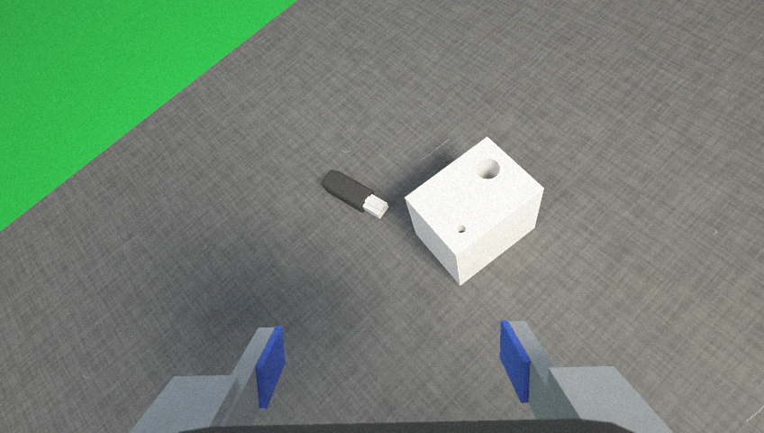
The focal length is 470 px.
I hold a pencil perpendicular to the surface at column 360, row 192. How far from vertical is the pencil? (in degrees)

Approximately 1°

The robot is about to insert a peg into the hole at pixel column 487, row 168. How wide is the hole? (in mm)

Approximately 15 millimeters

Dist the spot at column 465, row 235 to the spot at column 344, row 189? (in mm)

Approximately 117 millimeters

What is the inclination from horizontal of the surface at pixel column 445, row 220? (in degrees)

Approximately 0°

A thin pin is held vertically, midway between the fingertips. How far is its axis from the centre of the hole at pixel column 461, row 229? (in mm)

Approximately 89 millimeters

